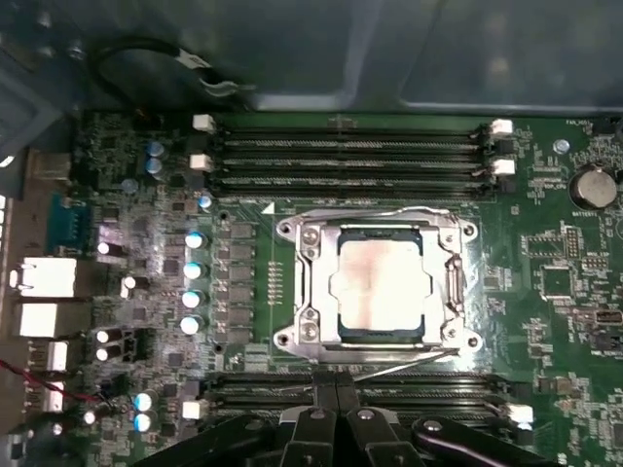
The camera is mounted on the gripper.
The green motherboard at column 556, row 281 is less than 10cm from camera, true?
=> no
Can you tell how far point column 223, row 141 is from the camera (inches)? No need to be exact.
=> Looks like 8in.
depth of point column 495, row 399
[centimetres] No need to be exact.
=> It's 18cm away.
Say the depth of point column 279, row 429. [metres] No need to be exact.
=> It's about 0.11m away.
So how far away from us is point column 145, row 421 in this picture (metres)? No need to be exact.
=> Somewhere near 0.18m.
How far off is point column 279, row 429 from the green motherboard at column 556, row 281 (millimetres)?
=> I'd say 164mm.
